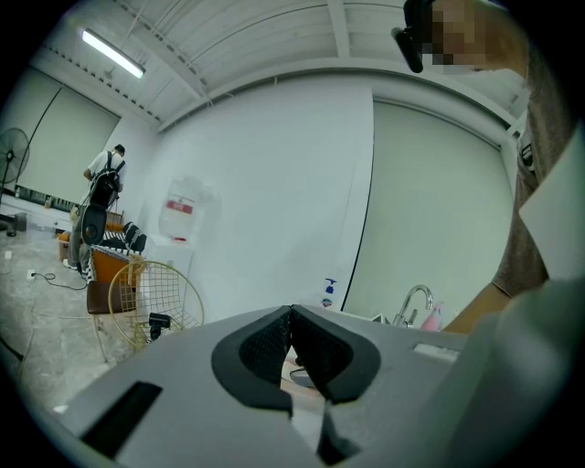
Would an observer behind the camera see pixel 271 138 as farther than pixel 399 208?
Yes

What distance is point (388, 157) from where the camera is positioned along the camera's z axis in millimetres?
787

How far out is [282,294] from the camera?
0.701 metres

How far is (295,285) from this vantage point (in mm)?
688

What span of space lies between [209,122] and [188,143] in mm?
404

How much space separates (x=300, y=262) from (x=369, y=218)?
0.501 m

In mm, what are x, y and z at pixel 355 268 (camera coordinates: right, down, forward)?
(371, 197, 753)

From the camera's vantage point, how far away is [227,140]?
110.5cm

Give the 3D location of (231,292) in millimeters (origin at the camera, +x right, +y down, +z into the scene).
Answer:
(-380, 365, 801)

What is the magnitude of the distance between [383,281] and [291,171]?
33.97 inches

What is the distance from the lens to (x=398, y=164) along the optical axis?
2.493 ft

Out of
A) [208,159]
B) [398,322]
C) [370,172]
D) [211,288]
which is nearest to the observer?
[398,322]

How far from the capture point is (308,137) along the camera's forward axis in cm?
82.8

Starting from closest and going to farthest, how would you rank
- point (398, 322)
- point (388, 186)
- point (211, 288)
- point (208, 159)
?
point (398, 322)
point (388, 186)
point (211, 288)
point (208, 159)

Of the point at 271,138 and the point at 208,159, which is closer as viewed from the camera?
the point at 271,138

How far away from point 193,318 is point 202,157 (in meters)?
1.506

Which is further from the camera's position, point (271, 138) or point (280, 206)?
point (271, 138)

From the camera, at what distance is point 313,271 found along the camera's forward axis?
67.2 centimetres

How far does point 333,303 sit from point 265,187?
2.475 ft

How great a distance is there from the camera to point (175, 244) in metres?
0.834

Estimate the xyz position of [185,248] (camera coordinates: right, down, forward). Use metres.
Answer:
(-0.803, 0.102, 0.890)

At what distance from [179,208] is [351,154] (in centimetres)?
120.1

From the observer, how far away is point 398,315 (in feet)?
1.552
